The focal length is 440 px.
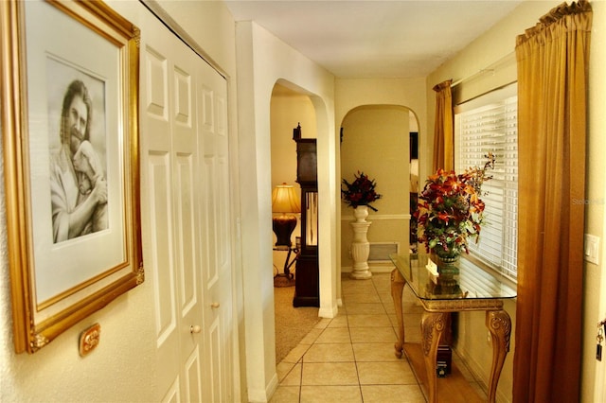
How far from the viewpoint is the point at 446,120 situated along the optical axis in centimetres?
362

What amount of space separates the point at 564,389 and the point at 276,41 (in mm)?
2637

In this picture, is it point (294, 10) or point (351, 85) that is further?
point (351, 85)

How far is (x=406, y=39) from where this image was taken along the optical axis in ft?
10.6

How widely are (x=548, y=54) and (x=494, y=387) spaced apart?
1.80 meters

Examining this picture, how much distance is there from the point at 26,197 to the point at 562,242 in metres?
2.03

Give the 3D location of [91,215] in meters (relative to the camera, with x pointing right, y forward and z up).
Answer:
(-0.48, 0.99, -0.03)

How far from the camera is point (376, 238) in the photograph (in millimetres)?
6355

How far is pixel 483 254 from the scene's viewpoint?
3174 millimetres

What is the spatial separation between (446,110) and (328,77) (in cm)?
130

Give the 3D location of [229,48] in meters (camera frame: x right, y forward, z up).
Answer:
(-0.43, 2.55, 0.89)

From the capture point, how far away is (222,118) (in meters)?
2.42

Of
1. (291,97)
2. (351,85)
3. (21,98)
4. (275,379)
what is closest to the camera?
(21,98)

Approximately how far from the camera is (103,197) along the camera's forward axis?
1057 millimetres

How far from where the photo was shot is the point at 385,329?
14.0 ft

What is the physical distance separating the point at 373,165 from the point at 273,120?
156cm

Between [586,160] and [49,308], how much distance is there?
2056mm

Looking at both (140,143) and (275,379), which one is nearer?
(140,143)

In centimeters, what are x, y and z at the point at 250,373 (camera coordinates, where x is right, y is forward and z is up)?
(-35, 295, -115)

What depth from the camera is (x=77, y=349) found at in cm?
98

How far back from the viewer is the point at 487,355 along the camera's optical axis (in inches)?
122

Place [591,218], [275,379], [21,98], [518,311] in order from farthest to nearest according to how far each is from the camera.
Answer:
1. [275,379]
2. [518,311]
3. [591,218]
4. [21,98]

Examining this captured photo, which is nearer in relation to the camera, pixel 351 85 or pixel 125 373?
pixel 125 373
